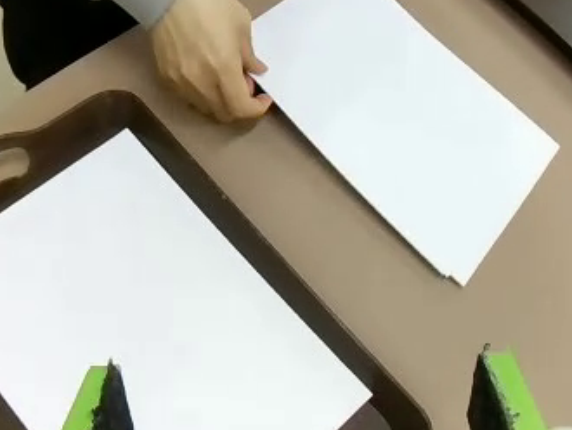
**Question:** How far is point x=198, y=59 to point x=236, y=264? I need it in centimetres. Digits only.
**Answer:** 16.4

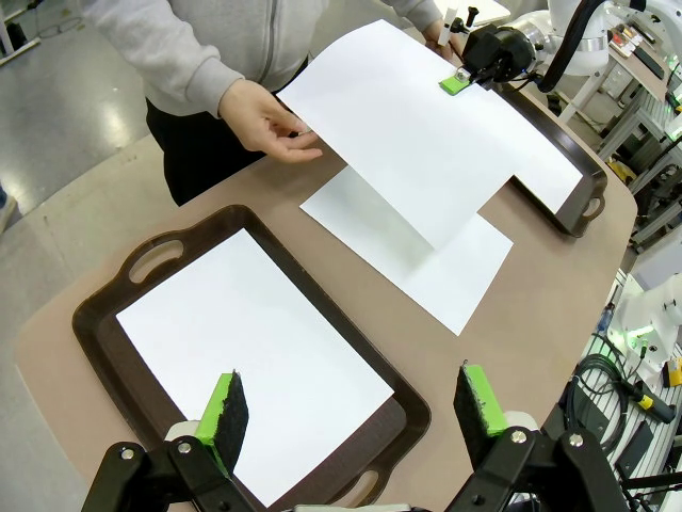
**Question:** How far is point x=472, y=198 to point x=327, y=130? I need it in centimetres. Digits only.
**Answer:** 19.1

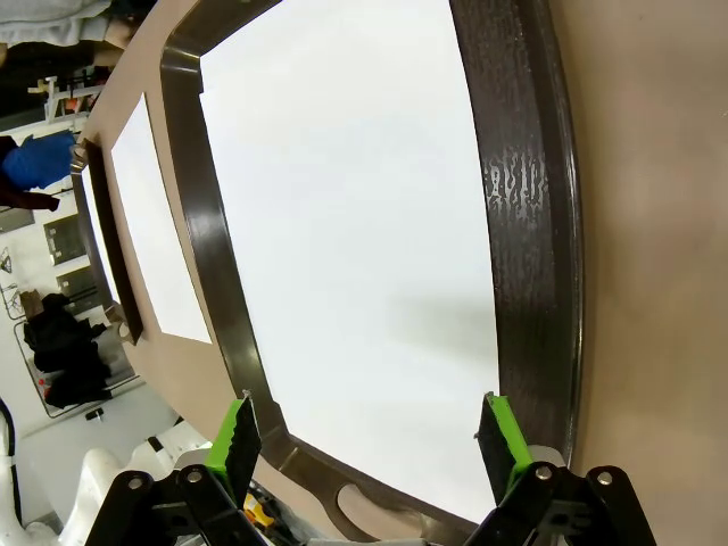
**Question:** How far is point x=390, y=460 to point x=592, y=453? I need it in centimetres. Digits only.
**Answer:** 14.0

